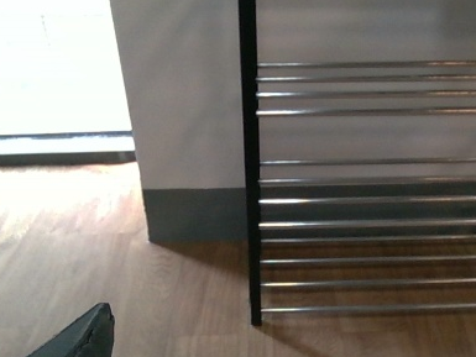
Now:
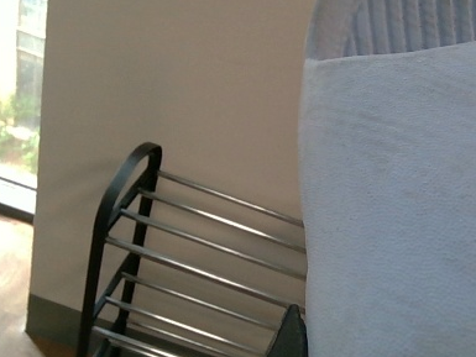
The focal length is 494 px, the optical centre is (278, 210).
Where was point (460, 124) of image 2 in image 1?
out of view
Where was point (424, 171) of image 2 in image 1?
out of view
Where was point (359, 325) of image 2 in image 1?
moved
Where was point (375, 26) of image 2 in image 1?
out of view
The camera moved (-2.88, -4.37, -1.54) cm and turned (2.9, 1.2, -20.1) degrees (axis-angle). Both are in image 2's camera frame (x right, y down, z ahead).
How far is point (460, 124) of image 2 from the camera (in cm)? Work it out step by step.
Same point in image 1: out of view, so can't triangulate
Depth: about 8.0 cm
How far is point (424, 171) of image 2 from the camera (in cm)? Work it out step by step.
Same point in image 1: out of view, so can't triangulate
Depth: about 7.6 cm
